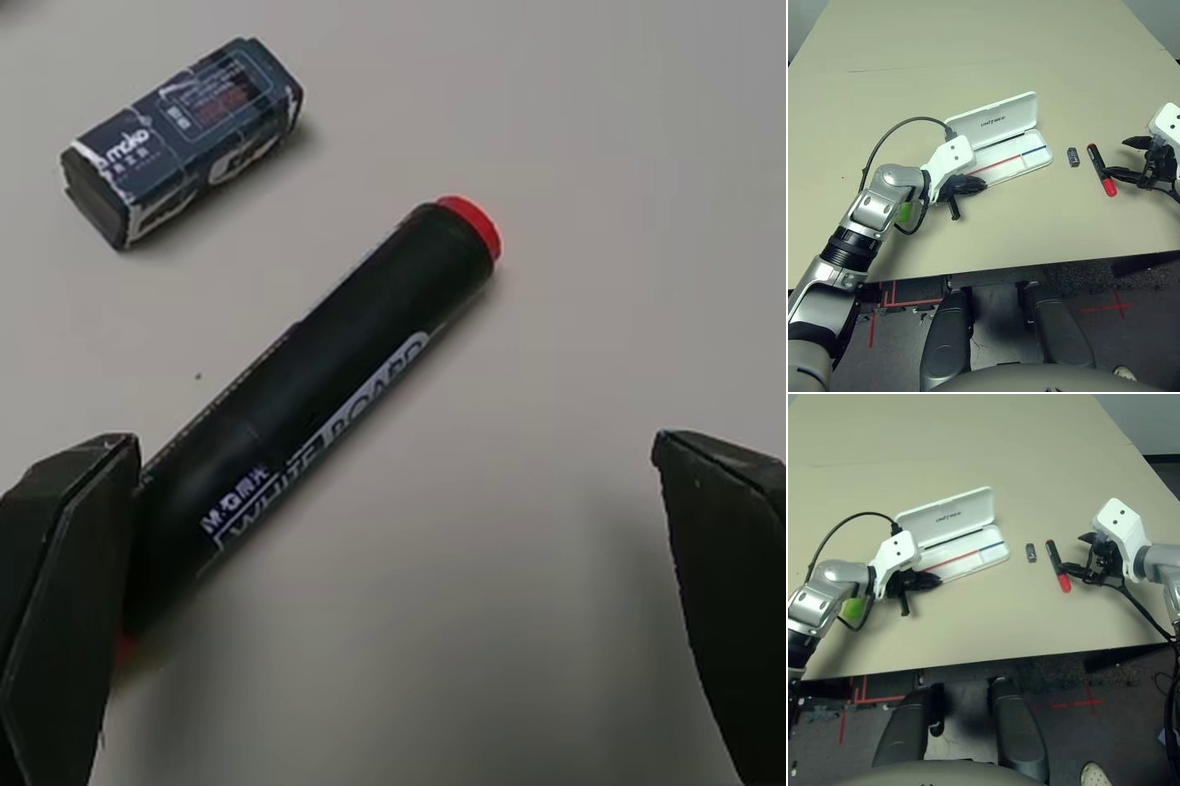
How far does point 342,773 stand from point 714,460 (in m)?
0.071

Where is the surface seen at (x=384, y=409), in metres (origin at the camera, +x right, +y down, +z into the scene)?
(-0.002, 0.003, 0.158)

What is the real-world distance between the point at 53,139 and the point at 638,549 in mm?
126

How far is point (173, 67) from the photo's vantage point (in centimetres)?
17.0

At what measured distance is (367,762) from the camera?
0.135 meters

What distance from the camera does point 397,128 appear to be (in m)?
0.175

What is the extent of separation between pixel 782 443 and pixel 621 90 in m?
0.078

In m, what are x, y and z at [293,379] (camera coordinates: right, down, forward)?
(-0.016, -0.002, 0.143)

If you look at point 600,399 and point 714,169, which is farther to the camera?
point 714,169

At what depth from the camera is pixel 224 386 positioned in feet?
0.498

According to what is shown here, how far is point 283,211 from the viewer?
16.6 centimetres

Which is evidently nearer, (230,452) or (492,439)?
(230,452)

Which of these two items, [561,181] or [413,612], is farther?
[561,181]

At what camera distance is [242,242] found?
0.535 feet

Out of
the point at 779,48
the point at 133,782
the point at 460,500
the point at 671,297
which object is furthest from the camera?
the point at 779,48

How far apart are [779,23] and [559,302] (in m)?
0.091

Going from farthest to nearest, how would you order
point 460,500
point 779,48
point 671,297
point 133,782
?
point 779,48 → point 671,297 → point 460,500 → point 133,782

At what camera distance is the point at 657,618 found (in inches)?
6.11

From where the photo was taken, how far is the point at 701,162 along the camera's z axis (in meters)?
0.188

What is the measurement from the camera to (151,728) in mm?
130

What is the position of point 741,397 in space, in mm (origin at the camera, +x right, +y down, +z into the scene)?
(65, 1, 172)
